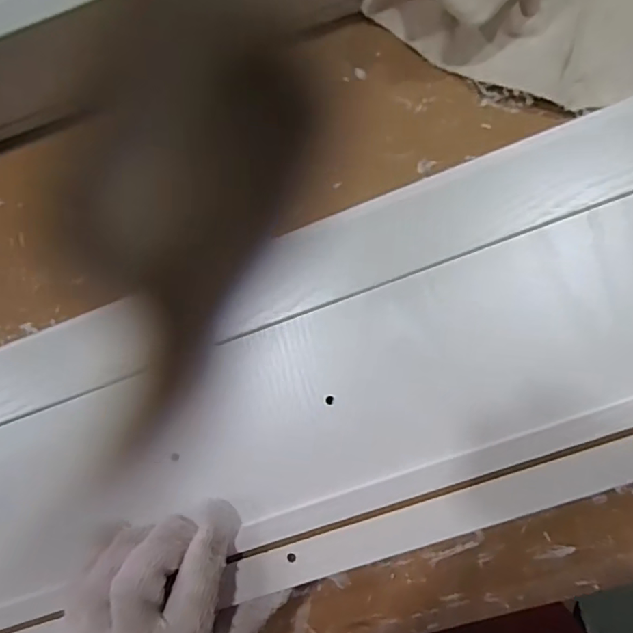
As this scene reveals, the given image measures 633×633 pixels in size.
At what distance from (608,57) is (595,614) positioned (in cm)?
108.7

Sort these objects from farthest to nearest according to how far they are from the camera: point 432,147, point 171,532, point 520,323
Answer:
point 432,147
point 520,323
point 171,532

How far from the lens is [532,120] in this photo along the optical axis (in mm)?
392

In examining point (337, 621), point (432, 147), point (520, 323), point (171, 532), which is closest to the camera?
point (171, 532)

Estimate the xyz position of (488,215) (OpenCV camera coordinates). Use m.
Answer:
(0.094, -0.051, 0.310)

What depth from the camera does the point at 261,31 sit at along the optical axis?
1.352 ft

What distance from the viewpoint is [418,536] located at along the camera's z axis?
0.915 feet

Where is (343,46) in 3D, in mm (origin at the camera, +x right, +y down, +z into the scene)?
(18, -182, 412)

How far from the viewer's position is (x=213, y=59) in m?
0.42

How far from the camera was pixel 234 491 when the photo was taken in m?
0.29

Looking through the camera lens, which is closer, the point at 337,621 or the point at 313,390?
the point at 313,390

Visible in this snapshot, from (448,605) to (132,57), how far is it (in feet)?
1.47

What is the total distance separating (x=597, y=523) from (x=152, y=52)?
449mm

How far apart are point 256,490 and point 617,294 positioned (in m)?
0.22

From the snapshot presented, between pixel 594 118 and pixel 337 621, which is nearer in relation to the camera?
pixel 594 118

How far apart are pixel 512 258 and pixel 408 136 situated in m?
0.14

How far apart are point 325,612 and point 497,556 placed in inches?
4.91

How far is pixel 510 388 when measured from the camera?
0.955 feet

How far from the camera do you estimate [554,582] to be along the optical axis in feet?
1.14

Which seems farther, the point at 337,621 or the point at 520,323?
the point at 337,621

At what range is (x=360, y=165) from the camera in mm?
398

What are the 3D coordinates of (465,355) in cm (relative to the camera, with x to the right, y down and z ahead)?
(8.2, 2.4, 30.0)

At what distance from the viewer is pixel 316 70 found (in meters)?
0.41
